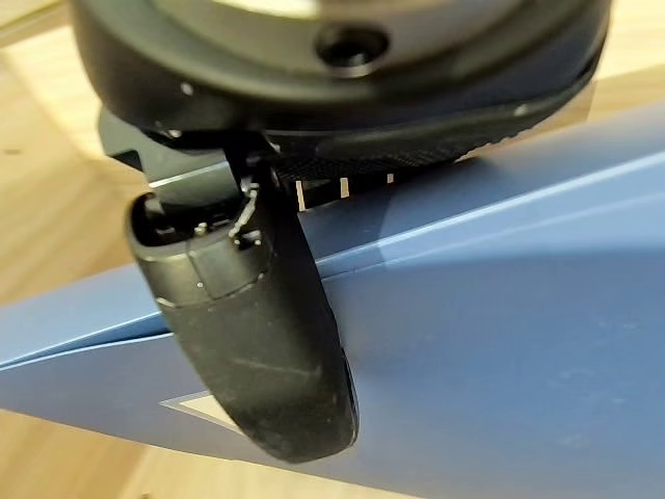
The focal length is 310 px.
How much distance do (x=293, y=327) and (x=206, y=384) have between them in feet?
0.086

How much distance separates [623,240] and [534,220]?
0.89 inches

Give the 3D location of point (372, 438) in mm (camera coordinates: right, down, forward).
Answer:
(17, 73, 129)

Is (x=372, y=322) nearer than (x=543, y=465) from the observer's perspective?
Yes

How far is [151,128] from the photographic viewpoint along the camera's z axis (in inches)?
2.15

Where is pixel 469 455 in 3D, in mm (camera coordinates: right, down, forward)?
(59, 84, 134)

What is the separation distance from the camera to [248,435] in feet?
0.272

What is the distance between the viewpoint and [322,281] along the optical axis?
0.076m

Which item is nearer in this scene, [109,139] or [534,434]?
[109,139]

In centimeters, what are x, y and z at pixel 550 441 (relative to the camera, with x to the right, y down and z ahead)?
(8.6, 7.1, 12.2)

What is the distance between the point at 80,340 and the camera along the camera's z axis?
93 mm

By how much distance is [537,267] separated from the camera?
0.075m

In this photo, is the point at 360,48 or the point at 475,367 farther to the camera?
the point at 475,367

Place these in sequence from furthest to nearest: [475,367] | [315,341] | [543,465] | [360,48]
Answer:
1. [543,465]
2. [475,367]
3. [315,341]
4. [360,48]

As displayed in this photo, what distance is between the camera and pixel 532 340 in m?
0.089

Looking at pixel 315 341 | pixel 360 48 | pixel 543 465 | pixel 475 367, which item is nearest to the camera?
pixel 360 48

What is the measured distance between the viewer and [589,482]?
0.144 meters

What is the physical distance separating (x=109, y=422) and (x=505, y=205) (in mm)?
164

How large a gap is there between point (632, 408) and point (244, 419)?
0.128 metres

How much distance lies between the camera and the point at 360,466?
145 mm

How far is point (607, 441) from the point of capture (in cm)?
11.9

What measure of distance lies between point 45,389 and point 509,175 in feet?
0.535
